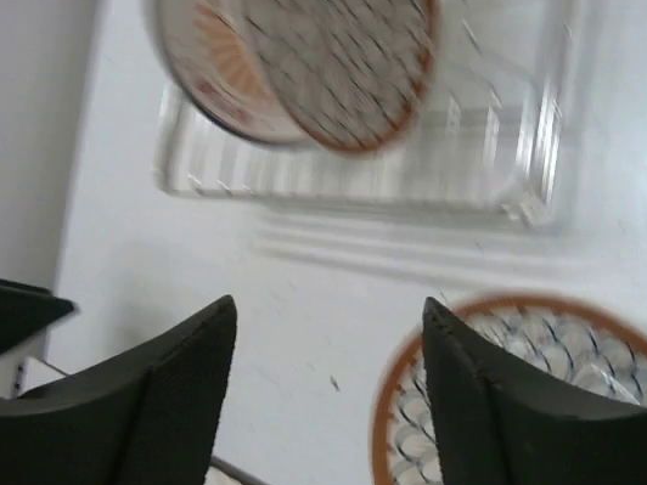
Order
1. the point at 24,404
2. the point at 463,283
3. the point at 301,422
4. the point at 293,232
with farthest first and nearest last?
the point at 293,232, the point at 301,422, the point at 463,283, the point at 24,404

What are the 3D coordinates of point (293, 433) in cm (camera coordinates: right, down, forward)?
(-2.6, 16.8, 41.6)

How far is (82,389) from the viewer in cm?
7.9

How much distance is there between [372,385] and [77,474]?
32.4 centimetres

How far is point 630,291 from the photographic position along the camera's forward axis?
0.863ft

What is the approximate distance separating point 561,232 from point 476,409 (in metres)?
0.24

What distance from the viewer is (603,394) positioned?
9.71 inches

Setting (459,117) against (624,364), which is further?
(459,117)

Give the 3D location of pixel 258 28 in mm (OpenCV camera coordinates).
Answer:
(-36, -118, 266)

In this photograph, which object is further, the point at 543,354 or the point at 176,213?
the point at 176,213

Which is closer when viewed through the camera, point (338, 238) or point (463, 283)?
point (463, 283)

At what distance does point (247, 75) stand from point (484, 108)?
0.17 meters

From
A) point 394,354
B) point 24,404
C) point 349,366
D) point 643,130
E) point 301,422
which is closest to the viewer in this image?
point 24,404

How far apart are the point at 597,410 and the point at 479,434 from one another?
0.083 ft

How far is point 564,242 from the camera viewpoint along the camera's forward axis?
0.29m

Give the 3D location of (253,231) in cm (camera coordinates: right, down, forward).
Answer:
(-7.0, -1.1, 48.9)

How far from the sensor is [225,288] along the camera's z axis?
50.6 centimetres

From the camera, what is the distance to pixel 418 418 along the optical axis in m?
0.34

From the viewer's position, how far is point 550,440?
0.178 ft

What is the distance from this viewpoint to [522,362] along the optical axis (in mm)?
91

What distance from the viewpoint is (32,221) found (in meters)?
0.84

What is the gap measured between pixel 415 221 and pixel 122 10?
661 mm

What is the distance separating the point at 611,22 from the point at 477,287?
188 millimetres
